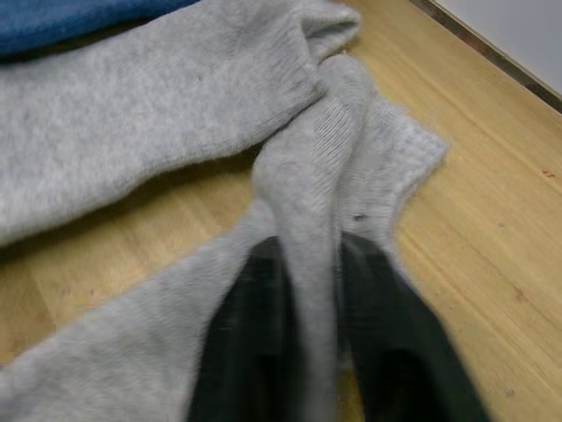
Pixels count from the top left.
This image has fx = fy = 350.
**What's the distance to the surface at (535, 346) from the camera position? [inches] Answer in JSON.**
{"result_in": 4.4}

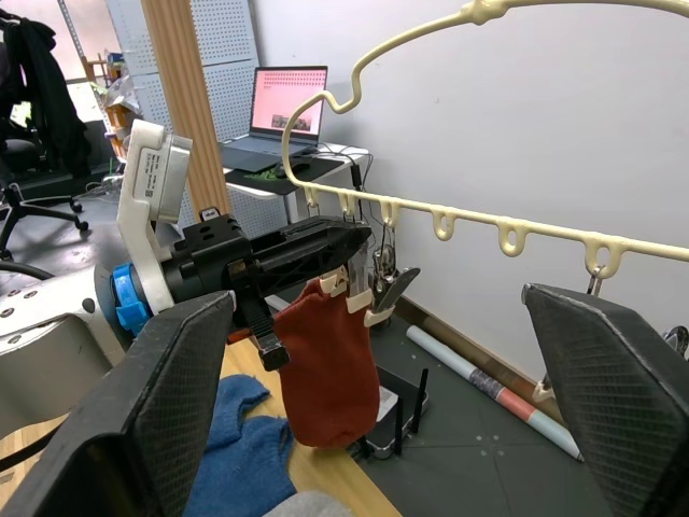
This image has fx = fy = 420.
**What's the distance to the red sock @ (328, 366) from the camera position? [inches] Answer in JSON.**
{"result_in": 13.0}

